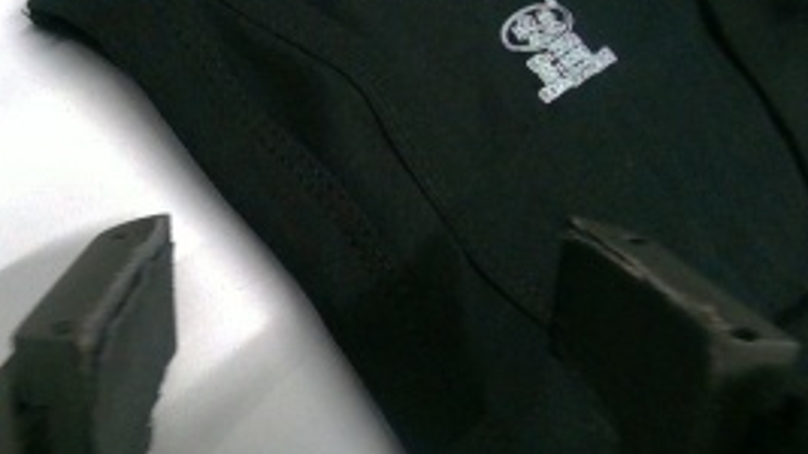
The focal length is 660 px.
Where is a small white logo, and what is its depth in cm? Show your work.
Position in the image: (558, 46)
Edges: (529, 6), (582, 83)
Size in the image = √((582 − 529)² + (83 − 6)²) = 93 px
Physical size ≈ 2.3 cm
Depth = focal length × physical size / size in the image = 660 × 2.3 / 93 = 16.3 cm
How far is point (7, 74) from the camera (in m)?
0.116
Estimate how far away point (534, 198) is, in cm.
13.8
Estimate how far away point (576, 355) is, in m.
0.094
